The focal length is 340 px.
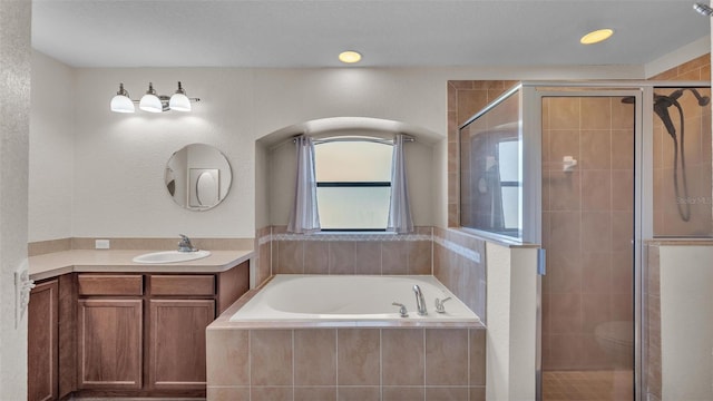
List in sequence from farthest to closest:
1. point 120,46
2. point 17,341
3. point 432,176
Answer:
point 432,176 → point 120,46 → point 17,341

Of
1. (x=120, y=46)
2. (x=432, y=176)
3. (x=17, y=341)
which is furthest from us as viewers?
(x=432, y=176)

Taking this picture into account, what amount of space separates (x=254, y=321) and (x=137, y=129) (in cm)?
198

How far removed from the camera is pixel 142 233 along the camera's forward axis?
2.88 metres

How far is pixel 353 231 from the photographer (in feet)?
11.4

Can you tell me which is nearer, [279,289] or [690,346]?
[690,346]

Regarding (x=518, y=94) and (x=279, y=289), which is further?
(x=279, y=289)

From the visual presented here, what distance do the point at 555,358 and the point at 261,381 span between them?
1.62 meters

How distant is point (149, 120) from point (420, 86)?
2.29m

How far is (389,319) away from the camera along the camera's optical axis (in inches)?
82.3

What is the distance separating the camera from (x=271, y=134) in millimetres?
2898

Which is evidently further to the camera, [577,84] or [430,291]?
[430,291]

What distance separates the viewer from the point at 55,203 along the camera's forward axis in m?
2.74

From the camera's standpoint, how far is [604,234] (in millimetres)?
1836

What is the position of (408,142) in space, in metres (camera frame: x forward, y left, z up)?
(3.33, -0.50, 0.57)

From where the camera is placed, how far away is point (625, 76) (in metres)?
2.78

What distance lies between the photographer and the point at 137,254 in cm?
271

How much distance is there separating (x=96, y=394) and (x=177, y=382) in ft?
1.89

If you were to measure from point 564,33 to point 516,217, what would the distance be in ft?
4.45

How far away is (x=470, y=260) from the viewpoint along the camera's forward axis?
2305 millimetres

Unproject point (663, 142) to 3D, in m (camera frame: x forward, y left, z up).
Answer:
(1.81, -1.62, 0.31)

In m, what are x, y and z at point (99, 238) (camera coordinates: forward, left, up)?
(2.88, 2.16, -0.32)

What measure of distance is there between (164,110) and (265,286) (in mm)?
1688
